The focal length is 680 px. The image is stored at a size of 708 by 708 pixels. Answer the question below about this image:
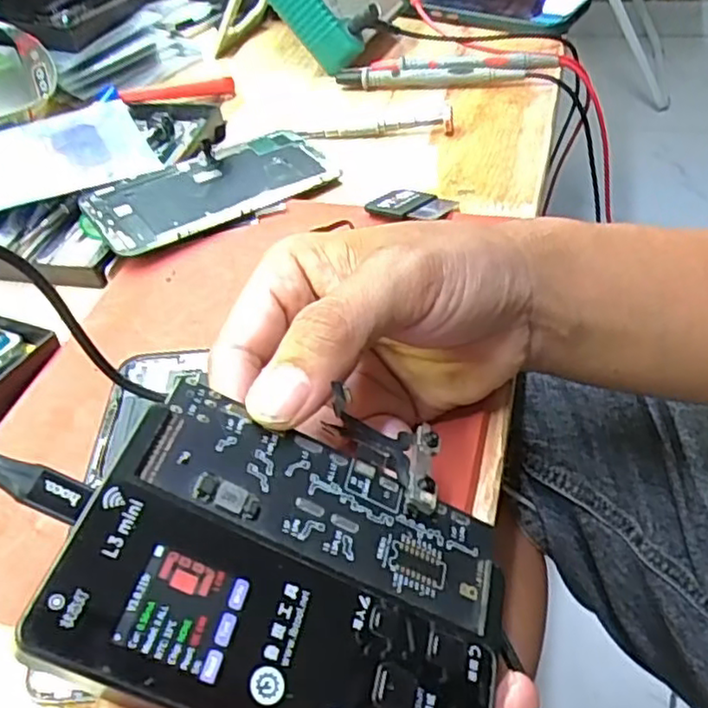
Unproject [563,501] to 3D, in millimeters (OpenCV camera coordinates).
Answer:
(110, 78, 356)

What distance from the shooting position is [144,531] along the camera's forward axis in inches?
5.98

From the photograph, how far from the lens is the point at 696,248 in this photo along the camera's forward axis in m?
0.264

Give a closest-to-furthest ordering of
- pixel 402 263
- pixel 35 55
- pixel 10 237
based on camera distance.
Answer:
pixel 402 263, pixel 10 237, pixel 35 55

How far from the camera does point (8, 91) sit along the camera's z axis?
50.1 cm

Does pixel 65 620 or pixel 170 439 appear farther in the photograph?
pixel 170 439

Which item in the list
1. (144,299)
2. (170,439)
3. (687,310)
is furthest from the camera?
(144,299)

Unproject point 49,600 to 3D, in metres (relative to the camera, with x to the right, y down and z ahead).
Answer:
(-0.061, 0.049, 0.136)

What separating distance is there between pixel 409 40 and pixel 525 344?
333 millimetres

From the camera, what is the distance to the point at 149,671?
13.7 centimetres

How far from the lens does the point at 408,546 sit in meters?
0.181

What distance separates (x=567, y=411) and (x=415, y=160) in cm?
18.7

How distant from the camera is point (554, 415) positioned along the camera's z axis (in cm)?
34.7

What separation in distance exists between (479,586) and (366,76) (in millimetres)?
392

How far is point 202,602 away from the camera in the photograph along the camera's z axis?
0.150 m

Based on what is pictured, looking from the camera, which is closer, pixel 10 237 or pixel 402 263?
pixel 402 263

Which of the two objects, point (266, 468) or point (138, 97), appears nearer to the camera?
point (266, 468)

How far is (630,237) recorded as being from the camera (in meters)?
0.257

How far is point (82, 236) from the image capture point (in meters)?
0.385

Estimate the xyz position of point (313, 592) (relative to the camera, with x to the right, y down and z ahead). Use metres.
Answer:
(-0.010, 0.056, 0.160)

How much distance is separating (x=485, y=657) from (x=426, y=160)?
1.072 ft

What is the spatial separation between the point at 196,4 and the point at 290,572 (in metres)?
0.609

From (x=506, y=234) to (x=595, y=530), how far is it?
0.190 m
